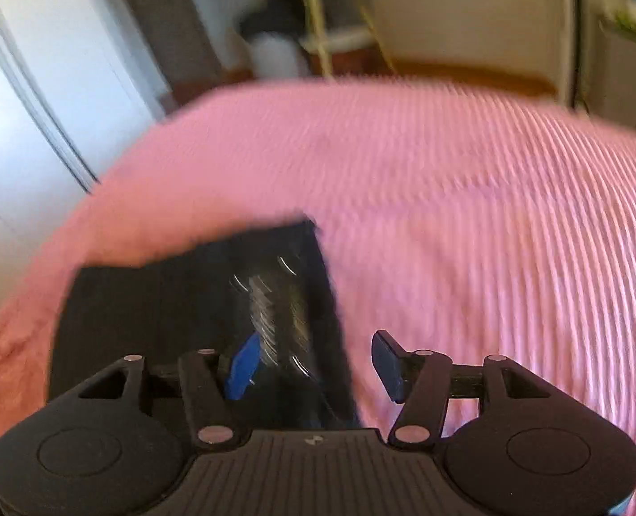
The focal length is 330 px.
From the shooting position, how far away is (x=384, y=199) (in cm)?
34.9

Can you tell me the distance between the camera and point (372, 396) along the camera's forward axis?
230 millimetres

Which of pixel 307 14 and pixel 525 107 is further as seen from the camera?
pixel 307 14

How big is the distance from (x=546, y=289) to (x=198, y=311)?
0.316m

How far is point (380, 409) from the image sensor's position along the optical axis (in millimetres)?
222

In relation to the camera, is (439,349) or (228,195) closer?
(439,349)

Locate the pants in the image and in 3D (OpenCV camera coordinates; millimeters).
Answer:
[154, 304], at (-169, 48, 313)

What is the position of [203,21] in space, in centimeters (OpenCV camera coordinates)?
(-93.3, -193.5, 209.1)

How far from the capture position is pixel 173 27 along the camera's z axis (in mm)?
2183

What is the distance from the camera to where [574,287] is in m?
0.231

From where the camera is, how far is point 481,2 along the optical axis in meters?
1.192

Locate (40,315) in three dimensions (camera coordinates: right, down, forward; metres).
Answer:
(-0.505, 0.102, 0.443)

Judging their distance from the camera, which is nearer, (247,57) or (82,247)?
(82,247)

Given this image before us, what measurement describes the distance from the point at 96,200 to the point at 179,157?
0.231 metres

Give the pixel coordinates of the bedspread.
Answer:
[467,224]

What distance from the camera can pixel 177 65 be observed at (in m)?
2.521

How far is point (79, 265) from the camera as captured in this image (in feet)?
1.574

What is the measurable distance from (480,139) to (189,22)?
9.297 feet

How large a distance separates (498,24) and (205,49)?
88.17 inches
